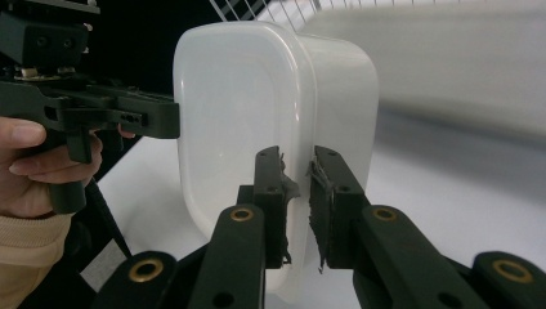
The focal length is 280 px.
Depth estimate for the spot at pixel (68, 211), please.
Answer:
Approximately 0.234 m.
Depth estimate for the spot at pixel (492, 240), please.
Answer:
Approximately 0.181 m.
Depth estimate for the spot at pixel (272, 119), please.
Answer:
Approximately 0.113 m.
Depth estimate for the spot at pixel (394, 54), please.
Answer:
Approximately 0.303 m.
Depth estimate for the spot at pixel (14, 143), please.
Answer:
Approximately 0.171 m.
